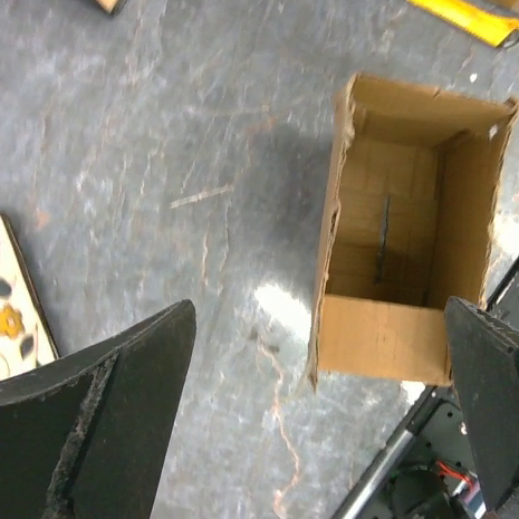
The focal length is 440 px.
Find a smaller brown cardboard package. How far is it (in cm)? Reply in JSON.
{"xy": [414, 166], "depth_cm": 45.8}
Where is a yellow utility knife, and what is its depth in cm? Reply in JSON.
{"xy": [499, 30], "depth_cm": 44.0}
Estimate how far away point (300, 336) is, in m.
0.47
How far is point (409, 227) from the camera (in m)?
0.46
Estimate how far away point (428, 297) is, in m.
0.46
